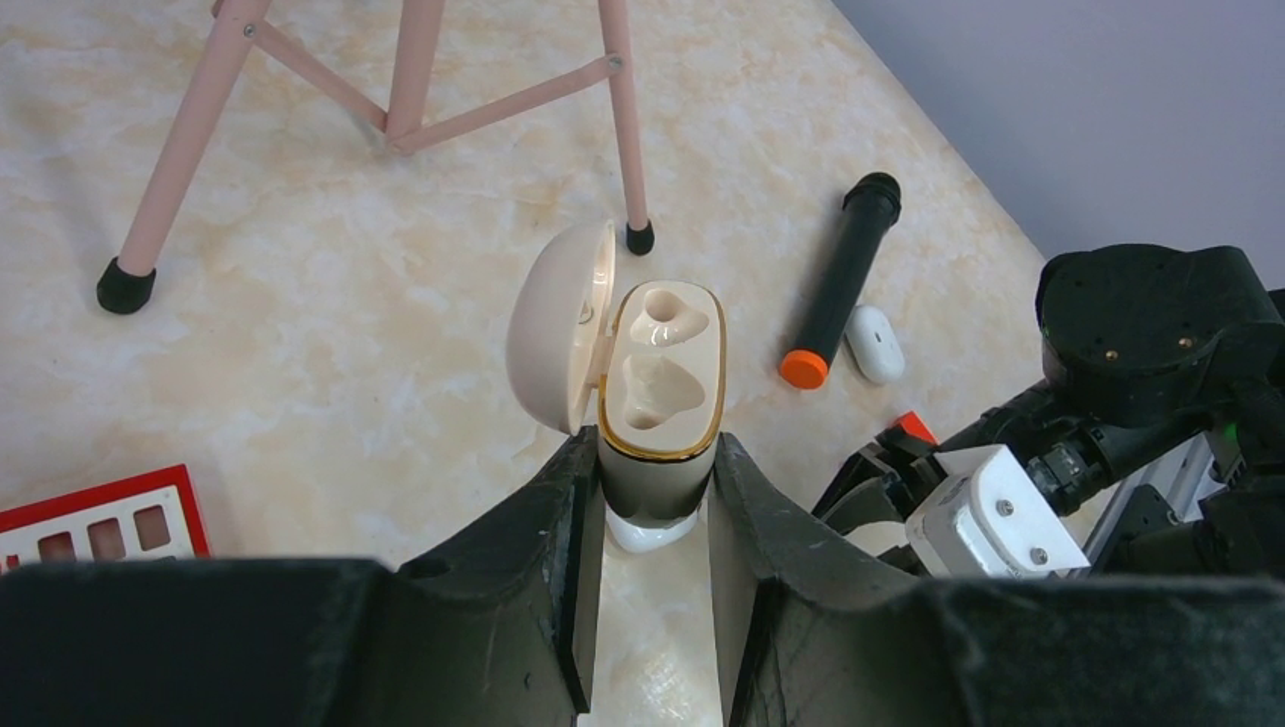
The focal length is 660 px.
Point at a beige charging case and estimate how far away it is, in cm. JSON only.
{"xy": [653, 359], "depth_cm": 12.5}
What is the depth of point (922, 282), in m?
0.613
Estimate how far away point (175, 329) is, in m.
0.321
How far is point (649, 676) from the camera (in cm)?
34.6
